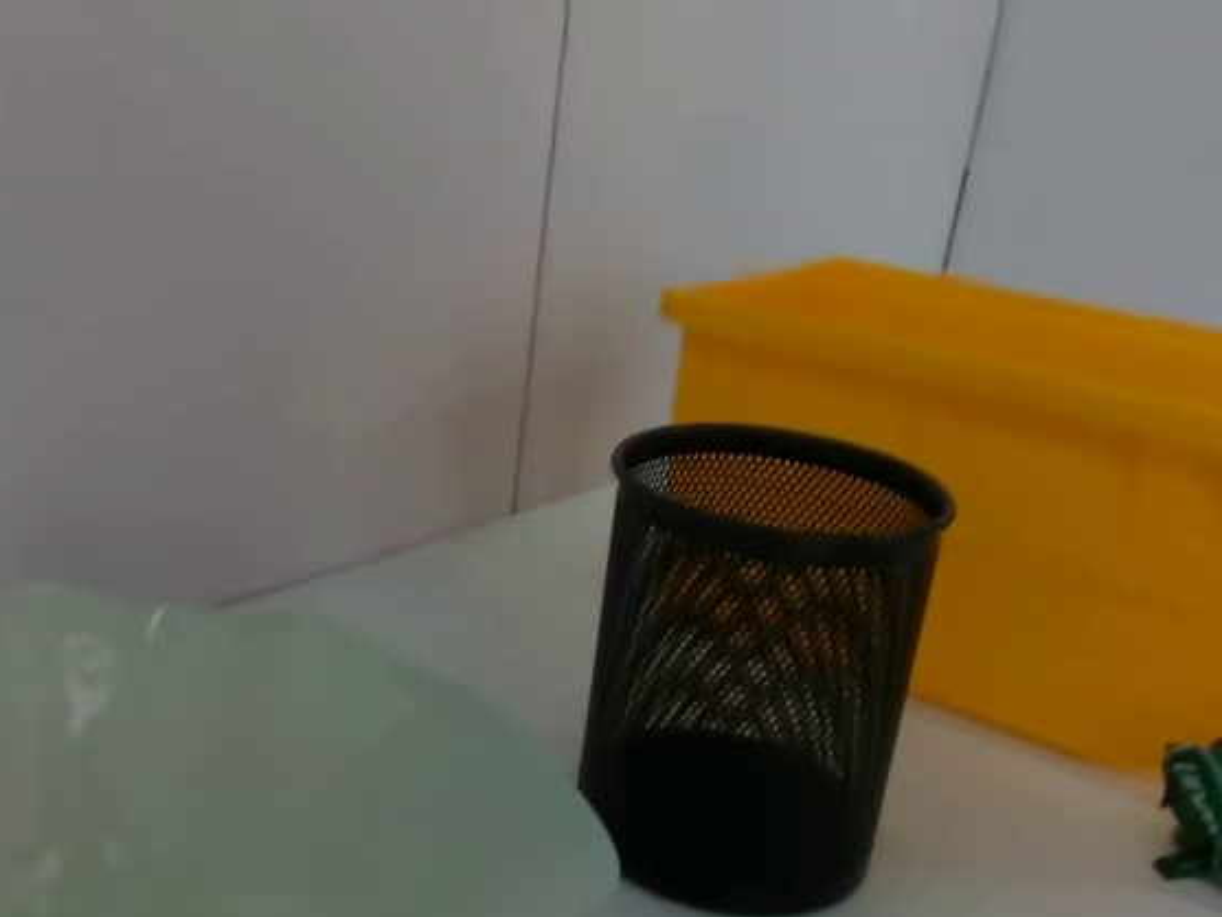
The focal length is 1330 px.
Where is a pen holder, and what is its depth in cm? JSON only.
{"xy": [764, 657], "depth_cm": 30.7}
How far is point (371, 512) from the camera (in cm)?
50.7
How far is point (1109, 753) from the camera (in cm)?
41.4
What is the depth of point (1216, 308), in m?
0.76
